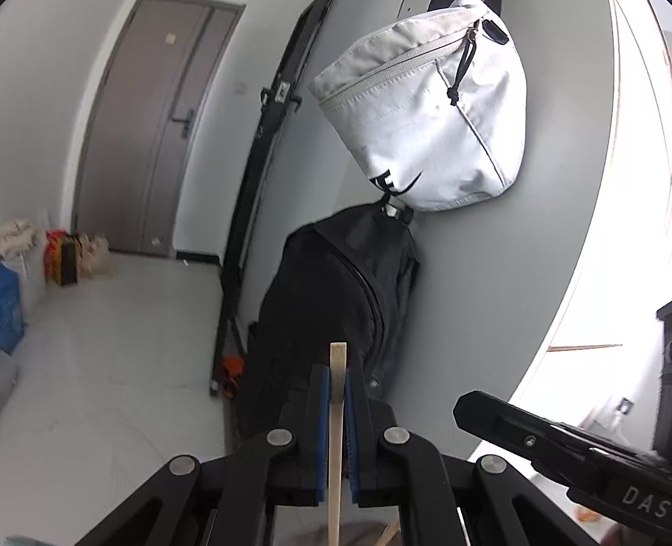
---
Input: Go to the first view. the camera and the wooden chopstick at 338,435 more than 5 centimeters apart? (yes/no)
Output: yes
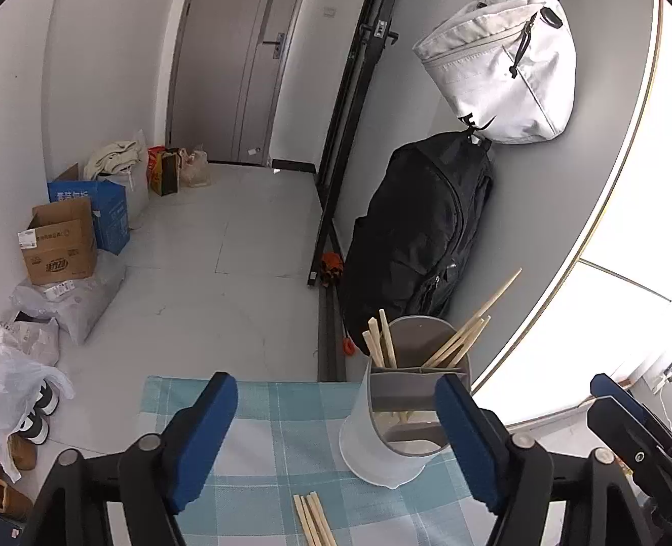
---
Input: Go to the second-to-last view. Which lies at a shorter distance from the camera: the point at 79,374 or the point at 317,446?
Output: the point at 317,446
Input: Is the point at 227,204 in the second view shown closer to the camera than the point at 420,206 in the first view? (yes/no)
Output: no
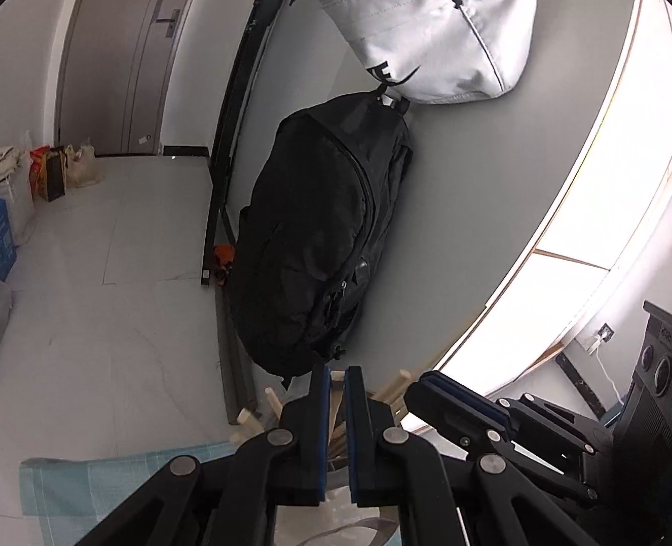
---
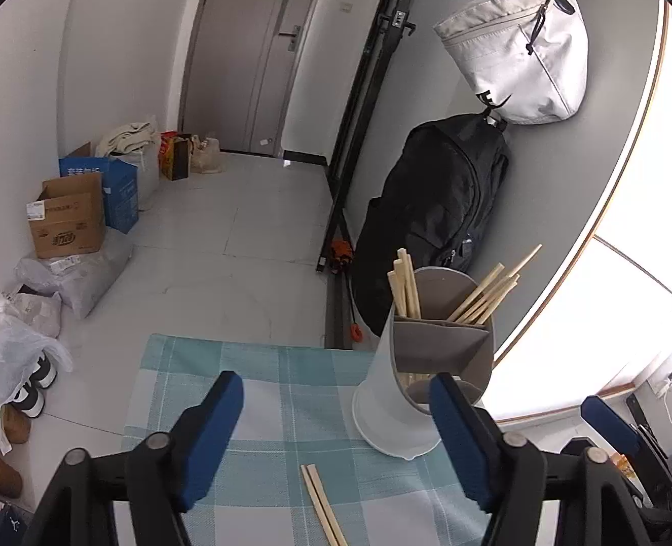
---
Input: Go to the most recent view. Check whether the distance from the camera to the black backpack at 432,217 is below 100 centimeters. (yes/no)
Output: yes
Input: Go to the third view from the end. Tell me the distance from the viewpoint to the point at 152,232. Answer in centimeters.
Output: 134.2 centimeters
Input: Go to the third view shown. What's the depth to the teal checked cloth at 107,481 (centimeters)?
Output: 19.5 centimeters
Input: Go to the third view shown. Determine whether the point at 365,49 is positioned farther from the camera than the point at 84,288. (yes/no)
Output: no
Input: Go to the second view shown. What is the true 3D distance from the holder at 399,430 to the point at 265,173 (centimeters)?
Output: 230.5 centimeters
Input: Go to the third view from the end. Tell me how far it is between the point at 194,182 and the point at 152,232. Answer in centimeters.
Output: 62.0 centimeters
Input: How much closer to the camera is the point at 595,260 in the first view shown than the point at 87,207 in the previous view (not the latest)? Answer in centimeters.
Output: 93.4 centimeters
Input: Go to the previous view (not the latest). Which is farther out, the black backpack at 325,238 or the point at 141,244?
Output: the point at 141,244
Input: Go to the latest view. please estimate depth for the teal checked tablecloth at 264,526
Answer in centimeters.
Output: 20.7 centimeters
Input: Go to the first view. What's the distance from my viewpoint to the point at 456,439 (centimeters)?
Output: 32.3 centimeters
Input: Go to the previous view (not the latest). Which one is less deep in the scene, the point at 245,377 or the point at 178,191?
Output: the point at 245,377
